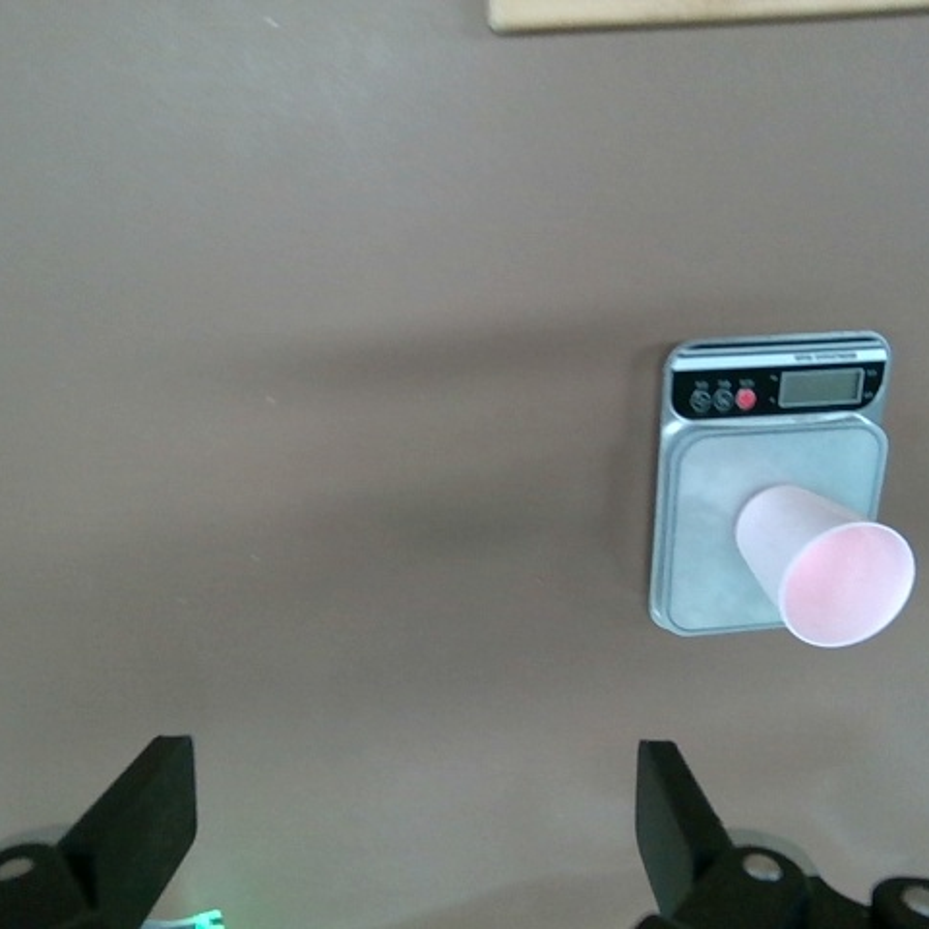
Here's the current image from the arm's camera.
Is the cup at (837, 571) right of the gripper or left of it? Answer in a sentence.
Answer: The cup at (837, 571) lies to the gripper's right.
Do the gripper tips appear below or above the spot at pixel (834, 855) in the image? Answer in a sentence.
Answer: In the image, the gripper tips are above the spot at pixel (834, 855).
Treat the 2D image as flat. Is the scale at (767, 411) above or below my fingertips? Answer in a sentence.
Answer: The scale at (767, 411) appears above the fingertips in the 2D image.
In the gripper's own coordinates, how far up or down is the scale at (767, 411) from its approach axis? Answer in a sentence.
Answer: The TCP, moving up or down in gripper coordinates to center on the scale at (767, 411), needs to go 74 millimeters up.
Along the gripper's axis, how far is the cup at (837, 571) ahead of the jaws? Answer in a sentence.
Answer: The cup at (837, 571) lies ahead of the gripper tips, along the gripper axis, by 246 millimeters.
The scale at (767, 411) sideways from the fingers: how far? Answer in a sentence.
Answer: The arm's lateral step to align the jaws with the scale at (767, 411) is 199 millimeters right.
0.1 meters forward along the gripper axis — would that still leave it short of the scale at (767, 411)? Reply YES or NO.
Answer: YES
